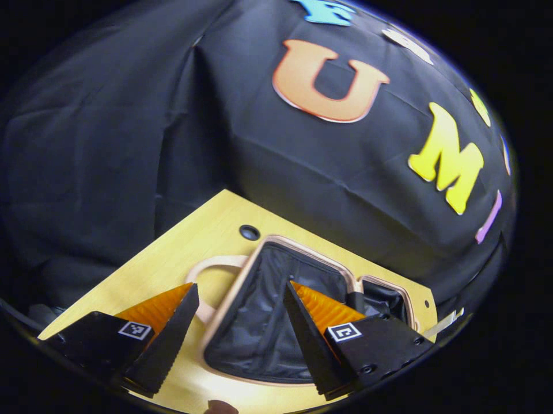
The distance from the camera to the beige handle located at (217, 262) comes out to 27 cm.
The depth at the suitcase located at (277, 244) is 32 cm.
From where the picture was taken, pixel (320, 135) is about 44 cm away.
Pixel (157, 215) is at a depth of 52 cm.
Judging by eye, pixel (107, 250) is 39 cm from the camera.
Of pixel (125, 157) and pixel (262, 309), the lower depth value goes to pixel (262, 309).
